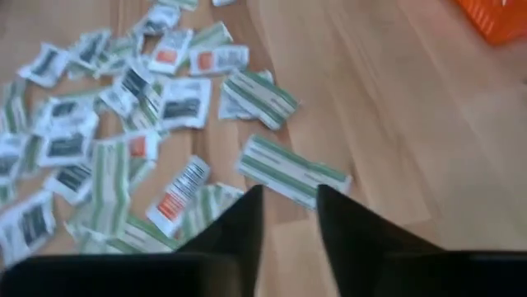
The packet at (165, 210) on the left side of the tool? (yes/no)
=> yes
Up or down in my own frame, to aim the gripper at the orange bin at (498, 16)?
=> up
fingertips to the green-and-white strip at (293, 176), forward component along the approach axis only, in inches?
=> 3.7
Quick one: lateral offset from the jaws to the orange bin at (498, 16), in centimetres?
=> right 17.1
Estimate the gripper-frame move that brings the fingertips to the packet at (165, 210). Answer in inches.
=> left 3.8 / down 2.8 / forward 3.6
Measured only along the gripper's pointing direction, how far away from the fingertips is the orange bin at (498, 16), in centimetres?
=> 13.6
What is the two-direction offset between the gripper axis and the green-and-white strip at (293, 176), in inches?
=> right 0.4 / down 1.5
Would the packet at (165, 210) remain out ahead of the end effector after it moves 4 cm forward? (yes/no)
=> yes
